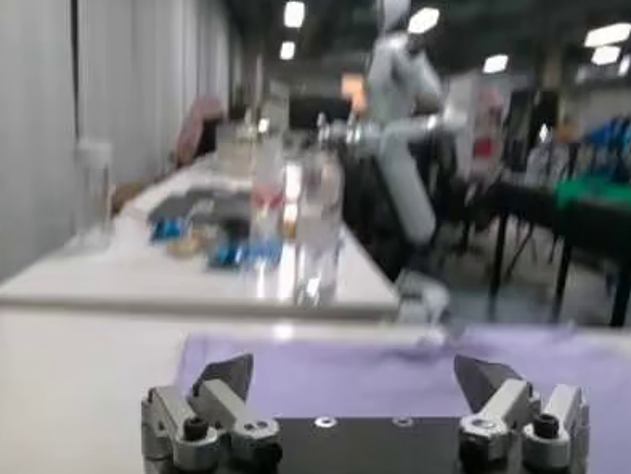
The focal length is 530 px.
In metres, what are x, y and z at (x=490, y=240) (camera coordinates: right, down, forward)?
(1.148, 0.022, 3.455)

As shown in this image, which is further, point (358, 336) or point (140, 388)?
point (358, 336)

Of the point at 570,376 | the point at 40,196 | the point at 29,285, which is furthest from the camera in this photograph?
the point at 40,196

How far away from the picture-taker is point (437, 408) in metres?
0.42

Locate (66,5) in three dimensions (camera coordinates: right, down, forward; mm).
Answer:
(-1236, -1146, 2636)

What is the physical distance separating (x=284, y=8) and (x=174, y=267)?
4.80m

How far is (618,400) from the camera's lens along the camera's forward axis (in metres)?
0.44

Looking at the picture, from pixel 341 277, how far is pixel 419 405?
0.27 metres

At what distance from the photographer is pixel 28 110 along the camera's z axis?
2276mm

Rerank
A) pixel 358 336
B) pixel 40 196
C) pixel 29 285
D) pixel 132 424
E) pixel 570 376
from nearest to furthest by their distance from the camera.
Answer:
pixel 132 424
pixel 570 376
pixel 358 336
pixel 29 285
pixel 40 196

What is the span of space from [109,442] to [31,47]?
2.42m

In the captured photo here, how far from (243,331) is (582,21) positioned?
527.5cm

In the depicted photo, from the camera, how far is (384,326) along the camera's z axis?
21.68 inches

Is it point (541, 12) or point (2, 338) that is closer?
point (2, 338)

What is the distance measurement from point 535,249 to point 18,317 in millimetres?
3240

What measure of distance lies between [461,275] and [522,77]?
3.01 m

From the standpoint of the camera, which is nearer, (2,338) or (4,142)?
(2,338)

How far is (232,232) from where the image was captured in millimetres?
856

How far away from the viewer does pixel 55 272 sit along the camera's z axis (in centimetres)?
65.1

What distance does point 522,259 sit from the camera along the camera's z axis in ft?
10.28

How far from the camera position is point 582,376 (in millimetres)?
467

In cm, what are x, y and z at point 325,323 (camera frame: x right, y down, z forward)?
(1.0, 9.2, 56.0)

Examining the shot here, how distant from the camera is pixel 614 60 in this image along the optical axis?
473.8 cm
